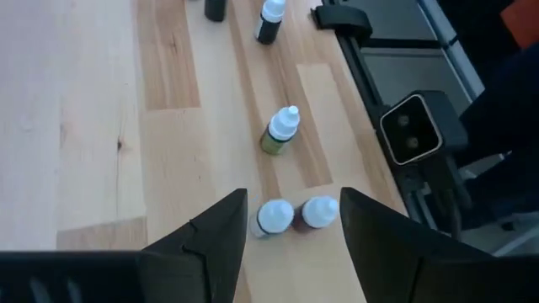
Input: Answer up or down. In the frame, which way is the white cap at (321, 207) from the bottle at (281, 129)?
Output: down
Input: Horizontally in the image, which side of the white cap at (321, 207) is the gripper on?
Output: left
